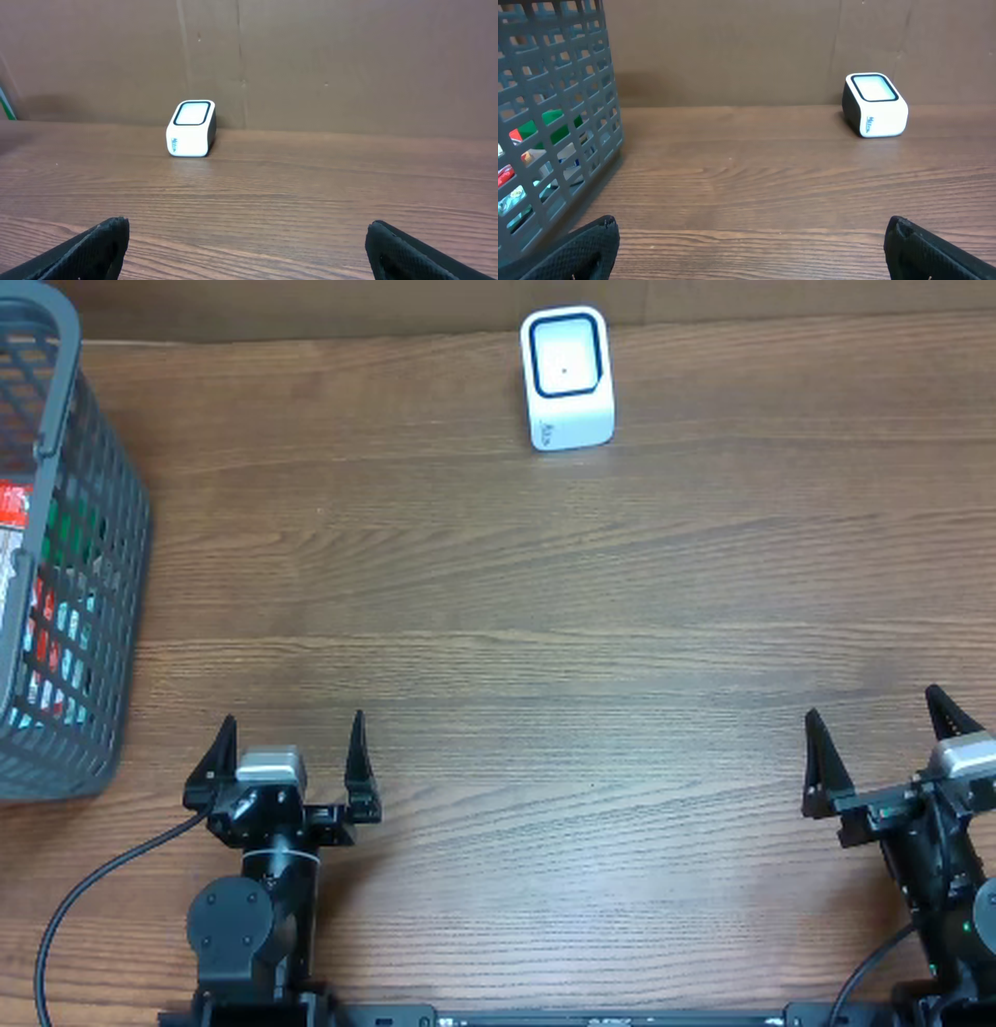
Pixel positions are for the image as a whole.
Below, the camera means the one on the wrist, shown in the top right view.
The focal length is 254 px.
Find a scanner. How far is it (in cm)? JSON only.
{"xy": [875, 105], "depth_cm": 44.7}
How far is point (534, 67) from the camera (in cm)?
22.6
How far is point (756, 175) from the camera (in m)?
0.388
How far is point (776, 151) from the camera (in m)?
0.445
